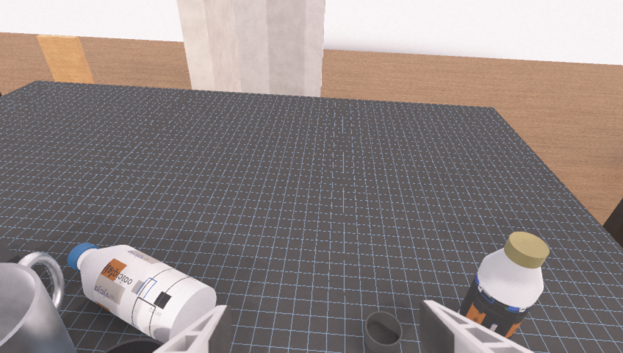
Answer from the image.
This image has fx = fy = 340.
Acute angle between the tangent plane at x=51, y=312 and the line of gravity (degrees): 3
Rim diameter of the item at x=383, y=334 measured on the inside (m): 0.033
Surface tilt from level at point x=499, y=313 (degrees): 90
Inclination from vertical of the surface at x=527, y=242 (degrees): 90
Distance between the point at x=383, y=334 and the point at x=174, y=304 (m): 0.206
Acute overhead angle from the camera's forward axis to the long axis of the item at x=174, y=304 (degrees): 65
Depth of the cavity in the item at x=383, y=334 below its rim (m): 0.018
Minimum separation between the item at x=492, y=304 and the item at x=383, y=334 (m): 0.065
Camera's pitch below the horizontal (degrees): 35
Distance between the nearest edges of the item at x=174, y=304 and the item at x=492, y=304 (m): 0.251
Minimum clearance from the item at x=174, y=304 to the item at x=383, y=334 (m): 0.153
